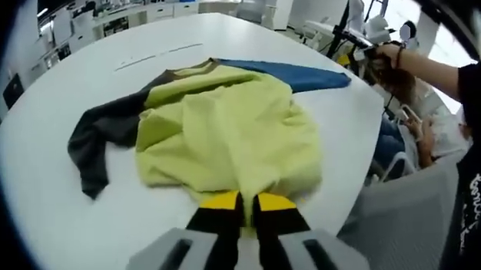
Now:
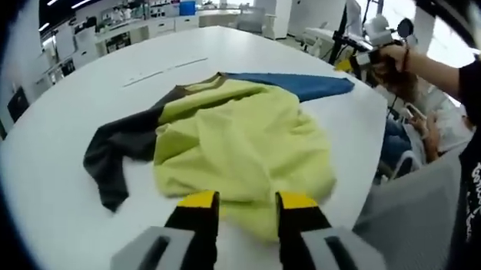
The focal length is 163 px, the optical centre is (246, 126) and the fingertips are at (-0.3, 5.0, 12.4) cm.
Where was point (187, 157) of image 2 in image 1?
[169, 144]
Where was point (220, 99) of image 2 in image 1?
[209, 85]
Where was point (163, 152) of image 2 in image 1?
[145, 138]
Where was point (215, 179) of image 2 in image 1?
[197, 169]
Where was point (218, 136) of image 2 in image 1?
[202, 124]
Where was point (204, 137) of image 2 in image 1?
[187, 124]
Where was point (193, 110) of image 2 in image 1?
[180, 95]
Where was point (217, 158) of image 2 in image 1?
[200, 147]
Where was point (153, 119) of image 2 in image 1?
[138, 103]
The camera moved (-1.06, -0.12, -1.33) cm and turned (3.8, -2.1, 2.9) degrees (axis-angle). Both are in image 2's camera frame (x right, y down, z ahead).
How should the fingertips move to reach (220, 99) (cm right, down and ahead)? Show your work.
Same point in image 1: (209, 85)
Lens distortion: small
With the camera's turn undone = (209, 85) rotated by (-3.8, 2.1, -2.9) degrees = (214, 98)
Parallax in x = 214 - 220 = -6 px, too small to triangulate
Depth by eye ≈ 32.3 cm
Right of the camera = (x - centre x) · depth / focal length = (220 - 246) · 32.3 / 163 = -5.2 cm
Down from the camera = (y - centre y) · depth / focal length = (99 - 126) · 32.3 / 163 = -5.4 cm
Offset = (right, down, depth) - fingertips = (-5.2, -5.4, 32.3) - (-0.3, 5.0, 12.4) = (-4.9, -10.4, 19.9) cm
Between the fingers? no
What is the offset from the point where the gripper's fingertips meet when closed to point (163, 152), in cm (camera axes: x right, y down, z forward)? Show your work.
Same point in image 1: (145, 138)
Lens distortion: too large to triangulate
Depth by eye ≈ 20.9 cm
Right of the camera ≈ -11.9 cm
Down from the camera ≈ 3.7 cm
Offset = (right, down, depth) - fingertips = (-11.9, 3.7, 20.9) - (-0.3, 5.0, 12.4) = (-11.6, -1.3, 8.5) cm
Between the fingers? no
